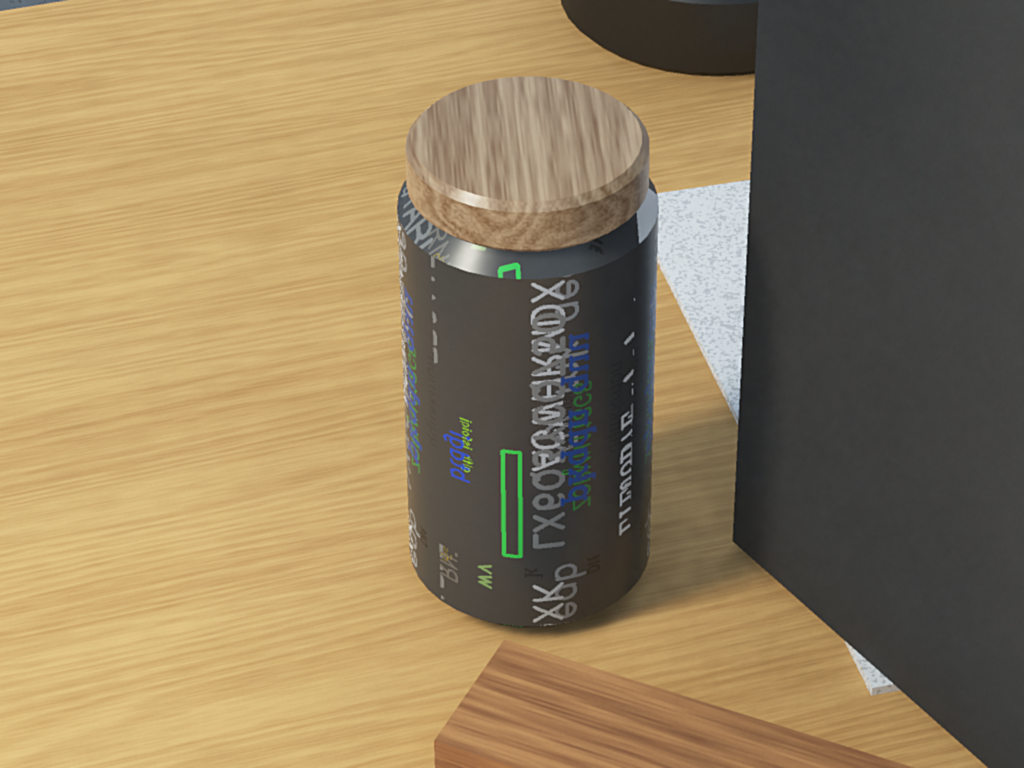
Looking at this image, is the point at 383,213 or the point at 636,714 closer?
the point at 636,714

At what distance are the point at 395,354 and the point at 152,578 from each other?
0.398 ft

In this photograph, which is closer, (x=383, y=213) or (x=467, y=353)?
(x=467, y=353)

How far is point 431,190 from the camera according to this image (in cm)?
74.4

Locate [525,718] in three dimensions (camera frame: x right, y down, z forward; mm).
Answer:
(3, 84, 755)

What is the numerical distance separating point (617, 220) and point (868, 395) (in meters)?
0.078

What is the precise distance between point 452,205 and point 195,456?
0.174m

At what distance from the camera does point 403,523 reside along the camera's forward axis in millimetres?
857

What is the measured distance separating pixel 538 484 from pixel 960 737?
5.01 inches

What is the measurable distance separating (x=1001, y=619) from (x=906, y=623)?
0.043 m

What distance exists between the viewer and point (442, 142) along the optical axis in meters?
0.756

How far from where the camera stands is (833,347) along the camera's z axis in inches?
30.16

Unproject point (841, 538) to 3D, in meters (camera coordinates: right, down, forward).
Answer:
(0.087, 0.041, 0.796)

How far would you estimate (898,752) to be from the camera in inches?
30.82

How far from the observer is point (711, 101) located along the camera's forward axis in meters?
1.033

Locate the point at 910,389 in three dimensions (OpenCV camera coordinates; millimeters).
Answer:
(98, 1, 743)

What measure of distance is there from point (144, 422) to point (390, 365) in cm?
7.7

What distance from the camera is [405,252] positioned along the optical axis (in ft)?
2.508

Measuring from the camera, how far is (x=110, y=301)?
94.3 cm

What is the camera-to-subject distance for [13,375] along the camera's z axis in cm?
91.3
